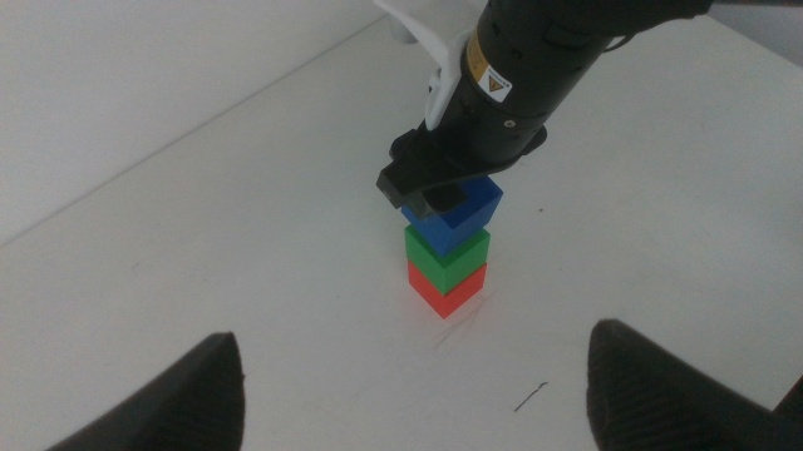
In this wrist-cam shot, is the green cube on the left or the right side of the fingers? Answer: right
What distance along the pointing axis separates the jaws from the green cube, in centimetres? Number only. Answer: 29.2
